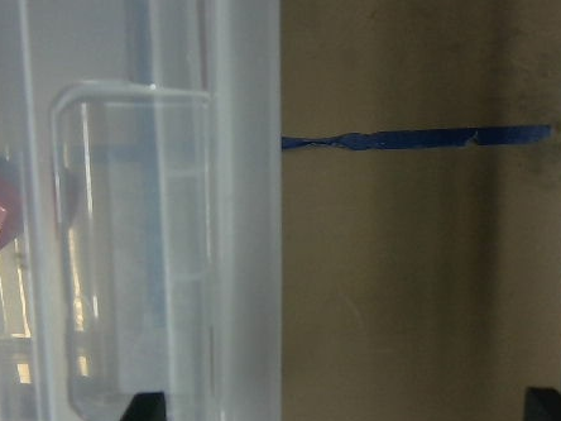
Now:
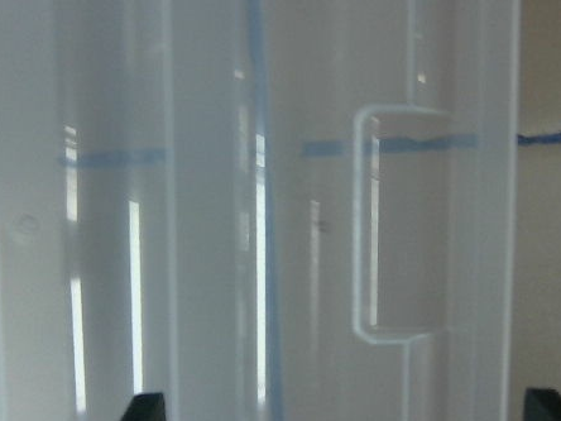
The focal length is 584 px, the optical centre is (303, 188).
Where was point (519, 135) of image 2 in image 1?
out of view
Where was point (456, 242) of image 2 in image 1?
out of view
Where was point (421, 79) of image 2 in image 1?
out of view
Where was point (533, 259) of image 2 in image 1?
out of view
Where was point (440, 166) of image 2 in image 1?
out of view
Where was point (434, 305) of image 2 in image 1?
out of view
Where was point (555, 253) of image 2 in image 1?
out of view
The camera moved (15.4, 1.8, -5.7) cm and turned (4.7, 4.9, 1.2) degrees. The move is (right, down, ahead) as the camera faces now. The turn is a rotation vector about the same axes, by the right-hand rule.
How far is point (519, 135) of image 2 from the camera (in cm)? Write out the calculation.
Same point in image 1: out of view, so can't triangulate
Estimated depth: about 40.7 cm
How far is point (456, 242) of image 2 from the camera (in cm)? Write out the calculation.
Same point in image 1: out of view, so can't triangulate
Estimated depth: about 40.9 cm
